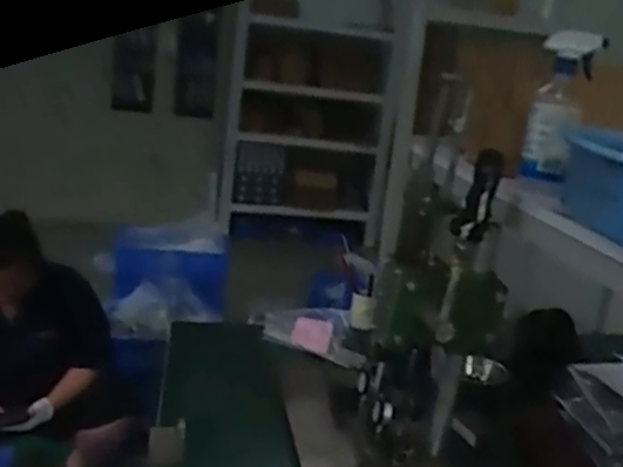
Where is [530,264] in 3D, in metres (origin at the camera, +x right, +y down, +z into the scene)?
(0.440, 0.063, 1.337)

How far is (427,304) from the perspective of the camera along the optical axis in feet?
3.145

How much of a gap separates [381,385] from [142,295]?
933 mm

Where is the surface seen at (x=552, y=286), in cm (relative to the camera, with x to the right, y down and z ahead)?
(50.4, 11.2, 139.4)

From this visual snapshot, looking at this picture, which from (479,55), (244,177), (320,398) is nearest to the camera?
(479,55)

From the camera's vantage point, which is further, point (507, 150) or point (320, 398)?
point (320, 398)

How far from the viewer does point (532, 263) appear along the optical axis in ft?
4.386

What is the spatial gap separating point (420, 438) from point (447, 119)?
0.485 meters

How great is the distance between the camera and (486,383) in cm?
125.4

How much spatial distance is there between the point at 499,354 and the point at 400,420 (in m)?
0.432

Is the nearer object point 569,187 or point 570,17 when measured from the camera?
point 569,187

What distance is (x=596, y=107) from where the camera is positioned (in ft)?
3.010

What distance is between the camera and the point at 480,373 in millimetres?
1319

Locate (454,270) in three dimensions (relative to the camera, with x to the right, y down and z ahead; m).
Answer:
(0.187, 0.048, 0.874)

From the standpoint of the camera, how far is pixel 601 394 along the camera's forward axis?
1.126 metres

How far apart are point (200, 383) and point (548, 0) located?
95.4 cm

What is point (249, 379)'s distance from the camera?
1.251m

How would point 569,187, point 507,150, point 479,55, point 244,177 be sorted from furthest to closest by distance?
point 244,177, point 507,150, point 479,55, point 569,187

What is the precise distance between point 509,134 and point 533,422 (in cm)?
48.3

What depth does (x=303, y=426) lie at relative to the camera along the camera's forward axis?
40.89 inches

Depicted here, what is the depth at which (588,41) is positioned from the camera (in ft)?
2.828

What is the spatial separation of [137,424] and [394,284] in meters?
0.913

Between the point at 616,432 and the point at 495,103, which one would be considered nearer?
the point at 495,103
